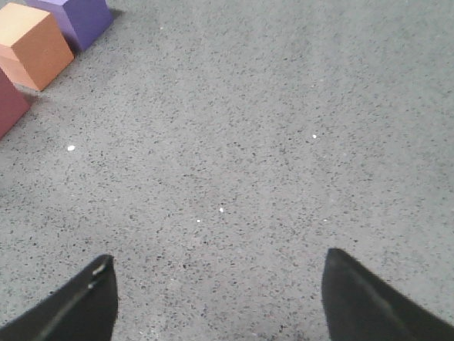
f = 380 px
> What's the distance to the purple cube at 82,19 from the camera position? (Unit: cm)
43.6 cm
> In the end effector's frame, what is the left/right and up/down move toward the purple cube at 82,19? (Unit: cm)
Left 16.0 cm, then up 8.5 cm
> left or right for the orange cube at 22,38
Left
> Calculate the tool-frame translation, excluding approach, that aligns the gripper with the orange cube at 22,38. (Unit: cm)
Left 20.0 cm, then up 6.5 cm
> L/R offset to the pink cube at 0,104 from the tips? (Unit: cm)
Left 21.9 cm
